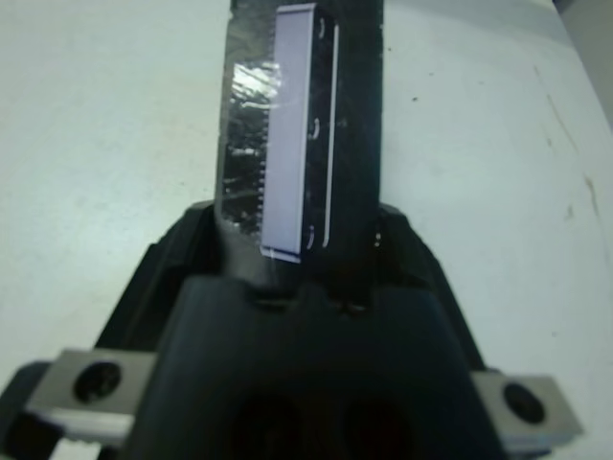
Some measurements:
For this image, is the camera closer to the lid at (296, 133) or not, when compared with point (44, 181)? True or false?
True.

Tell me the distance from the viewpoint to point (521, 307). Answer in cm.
14.4

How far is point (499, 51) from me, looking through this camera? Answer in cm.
21.6

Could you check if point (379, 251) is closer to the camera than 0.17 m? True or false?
True.

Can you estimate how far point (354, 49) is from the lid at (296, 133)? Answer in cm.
4.3

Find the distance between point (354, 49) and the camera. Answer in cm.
11.0

